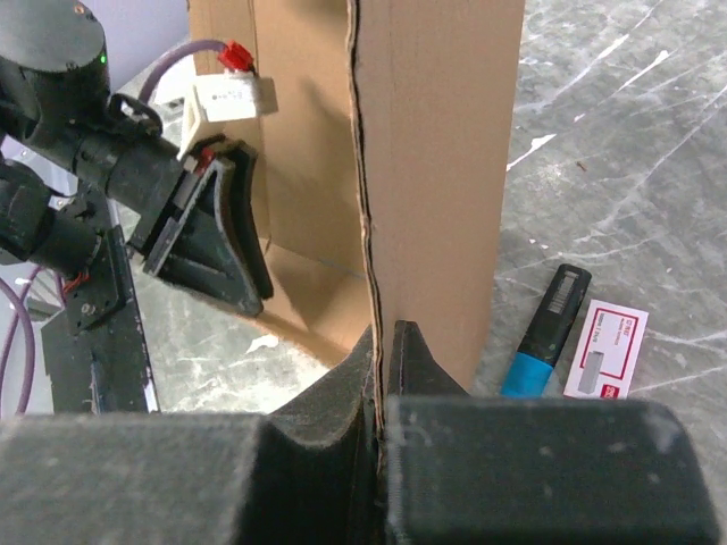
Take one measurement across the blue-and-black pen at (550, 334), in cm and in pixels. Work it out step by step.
True size ~ 2.5 cm
Edges: (529, 325), (564, 341)
Size in the image = sqrt((564 - 529)**2 + (341 - 325)**2) = 38 px
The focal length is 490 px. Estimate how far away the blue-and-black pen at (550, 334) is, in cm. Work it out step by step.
Distance = focal length * true size / size in the image = 490 * 2.5 / 38 = 32.2 cm
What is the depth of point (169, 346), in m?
0.479
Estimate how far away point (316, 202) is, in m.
0.423
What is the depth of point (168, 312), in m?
0.497
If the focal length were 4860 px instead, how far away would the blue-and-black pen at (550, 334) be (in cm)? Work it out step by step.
Distance = focal length * true size / size in the image = 4860 * 2.5 / 38 = 319.7 cm
